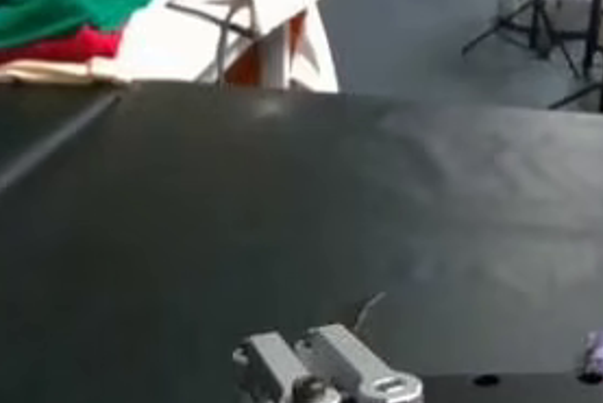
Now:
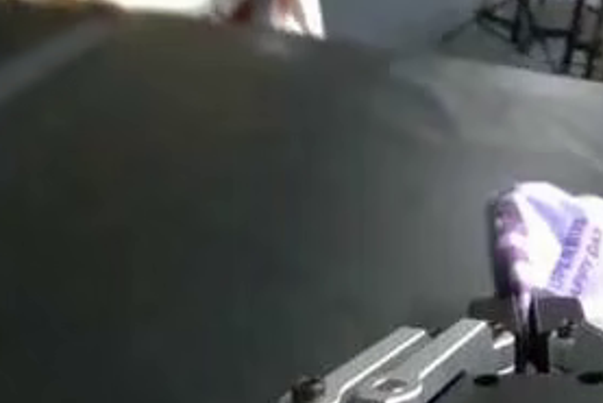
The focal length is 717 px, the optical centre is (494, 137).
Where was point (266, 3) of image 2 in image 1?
[278, 45]
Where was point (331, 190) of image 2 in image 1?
[318, 263]
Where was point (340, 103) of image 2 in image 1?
[331, 165]
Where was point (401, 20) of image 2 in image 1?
[421, 37]
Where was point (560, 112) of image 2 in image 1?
[551, 151]
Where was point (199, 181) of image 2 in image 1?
[190, 265]
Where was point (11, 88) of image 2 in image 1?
[16, 182]
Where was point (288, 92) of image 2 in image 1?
[280, 158]
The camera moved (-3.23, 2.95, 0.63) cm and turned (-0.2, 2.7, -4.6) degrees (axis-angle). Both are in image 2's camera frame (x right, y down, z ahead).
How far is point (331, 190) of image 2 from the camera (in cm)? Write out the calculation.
Same point in image 1: (318, 263)
Lens distortion: small
Corrected for the turn = (318, 263) rotated by (0.2, -2.7, 4.6) degrees = (272, 246)
Disparity in x = 272 − 331 = -59 px
Pixels from centre = 272 − 494 = -222 px
Depth = (focal length × move right − pixels from centre × move ahead) / disparity = (717 × (-3.23) − (-222) × 0.63) / (-59) = (-2315.91 − (-139.86)) / (-59) = -2176.05 / (-59) = 36.9 cm
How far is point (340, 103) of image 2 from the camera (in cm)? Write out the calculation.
Same point in image 1: (331, 165)
Lens distortion: small
Corrected for the turn = (331, 165) rotated by (0.2, -2.7, 4.6) degrees = (293, 148)
Disparity in x = 293 − 340 = -47 px
Pixels from centre = 293 − 494 = -201 px
Depth = (focal length × move right − pixels from centre × move ahead) / disparity = (717 × (-3.23) − (-201) × 0.63) / (-47) = (-2315.91 − (-126.63)) / (-47) = -2189.28 / (-47) = 46.6 cm
